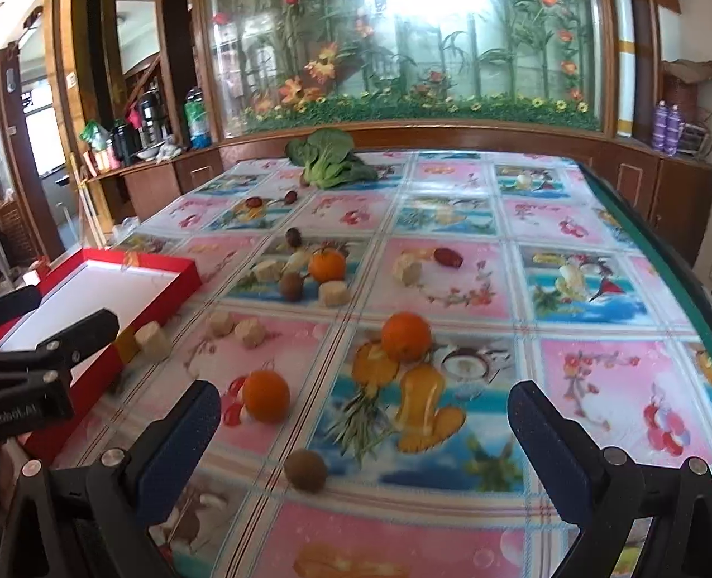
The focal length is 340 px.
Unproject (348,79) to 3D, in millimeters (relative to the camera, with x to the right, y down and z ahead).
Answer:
(-36, -891, 1271)

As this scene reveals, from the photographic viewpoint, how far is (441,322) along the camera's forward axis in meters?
0.265

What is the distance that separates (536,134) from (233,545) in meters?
1.461

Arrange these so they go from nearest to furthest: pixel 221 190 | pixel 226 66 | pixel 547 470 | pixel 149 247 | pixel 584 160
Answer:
1. pixel 547 470
2. pixel 149 247
3. pixel 221 190
4. pixel 584 160
5. pixel 226 66

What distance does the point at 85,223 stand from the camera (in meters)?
1.816

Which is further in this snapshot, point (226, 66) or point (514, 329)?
point (226, 66)

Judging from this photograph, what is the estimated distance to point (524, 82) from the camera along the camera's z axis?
111.5 cm

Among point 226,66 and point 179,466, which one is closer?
point 179,466

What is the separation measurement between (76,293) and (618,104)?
1.766 m

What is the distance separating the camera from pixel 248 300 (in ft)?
1.044

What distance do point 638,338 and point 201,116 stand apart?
175.0cm

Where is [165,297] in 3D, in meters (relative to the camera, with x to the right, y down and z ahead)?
(-0.184, 0.009, 0.297)

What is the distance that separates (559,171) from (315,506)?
63.6 cm

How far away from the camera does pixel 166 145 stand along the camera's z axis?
1.398m

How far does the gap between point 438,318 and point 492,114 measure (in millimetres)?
1279

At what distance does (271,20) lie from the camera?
3.780 ft

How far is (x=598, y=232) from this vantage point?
359 millimetres

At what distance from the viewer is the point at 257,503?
154 millimetres

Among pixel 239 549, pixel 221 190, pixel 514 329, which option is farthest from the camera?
pixel 221 190

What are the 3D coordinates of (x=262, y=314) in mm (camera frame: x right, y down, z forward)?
(-83, 23, 297)

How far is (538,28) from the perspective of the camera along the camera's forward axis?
3.148ft

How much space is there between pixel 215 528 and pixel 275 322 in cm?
17.8

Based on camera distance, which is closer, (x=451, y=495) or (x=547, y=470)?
(x=547, y=470)
